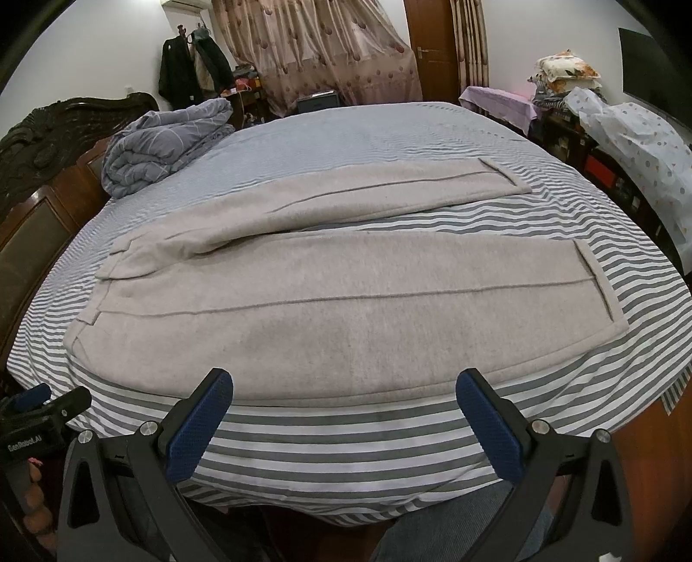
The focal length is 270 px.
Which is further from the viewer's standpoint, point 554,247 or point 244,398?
point 554,247

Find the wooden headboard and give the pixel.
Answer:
(39, 208)

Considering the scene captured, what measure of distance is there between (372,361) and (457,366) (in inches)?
2.94

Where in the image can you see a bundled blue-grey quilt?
(164,143)

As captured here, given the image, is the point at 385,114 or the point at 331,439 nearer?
the point at 331,439

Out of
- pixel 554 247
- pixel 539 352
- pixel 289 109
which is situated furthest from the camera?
pixel 289 109

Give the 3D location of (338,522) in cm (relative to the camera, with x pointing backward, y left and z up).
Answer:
(-20.1, 0.5, -23.8)

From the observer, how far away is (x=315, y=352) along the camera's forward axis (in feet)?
0.781

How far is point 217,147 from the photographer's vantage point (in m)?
1.005

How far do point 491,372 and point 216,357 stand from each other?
0.857 ft

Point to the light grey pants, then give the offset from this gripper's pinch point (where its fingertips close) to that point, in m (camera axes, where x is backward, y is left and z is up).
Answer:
(277, 329), offset (-0.130, 0.067, 0.001)

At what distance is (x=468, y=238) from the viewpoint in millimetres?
304

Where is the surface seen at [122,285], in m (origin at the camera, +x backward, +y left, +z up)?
(-0.348, 0.388, 0.015)

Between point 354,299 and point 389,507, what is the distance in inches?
8.13

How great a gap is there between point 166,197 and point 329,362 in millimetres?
741

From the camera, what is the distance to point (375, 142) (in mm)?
616

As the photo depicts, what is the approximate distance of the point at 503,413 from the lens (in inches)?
2.80

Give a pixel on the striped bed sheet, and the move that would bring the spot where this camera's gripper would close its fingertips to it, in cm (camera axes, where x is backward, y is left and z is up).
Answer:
(346, 437), offset (-6.9, -0.1, -8.2)

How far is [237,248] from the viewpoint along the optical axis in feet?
1.183

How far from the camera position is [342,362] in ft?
0.751

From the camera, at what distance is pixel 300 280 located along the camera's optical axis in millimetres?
298
